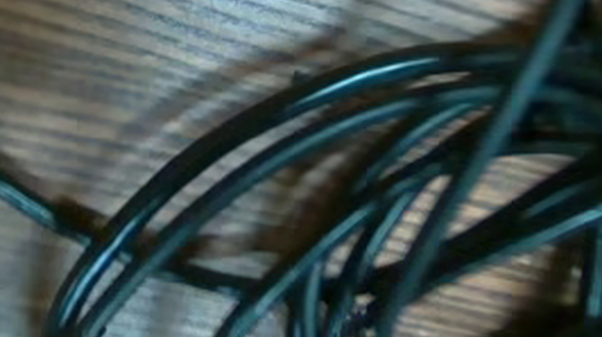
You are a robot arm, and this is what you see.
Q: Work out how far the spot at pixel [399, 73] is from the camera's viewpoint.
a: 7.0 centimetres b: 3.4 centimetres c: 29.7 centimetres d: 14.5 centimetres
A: d
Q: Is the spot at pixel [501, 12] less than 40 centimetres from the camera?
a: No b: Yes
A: b
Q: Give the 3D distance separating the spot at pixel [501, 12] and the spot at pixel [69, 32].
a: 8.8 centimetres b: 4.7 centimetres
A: a
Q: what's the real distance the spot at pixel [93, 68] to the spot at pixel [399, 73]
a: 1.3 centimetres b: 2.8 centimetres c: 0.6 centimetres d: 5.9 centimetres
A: d
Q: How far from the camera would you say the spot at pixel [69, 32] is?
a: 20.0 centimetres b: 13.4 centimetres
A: b
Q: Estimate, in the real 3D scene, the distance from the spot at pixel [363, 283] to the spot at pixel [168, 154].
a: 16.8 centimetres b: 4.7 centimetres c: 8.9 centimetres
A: b
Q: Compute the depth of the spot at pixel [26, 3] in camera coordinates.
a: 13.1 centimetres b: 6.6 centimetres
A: a
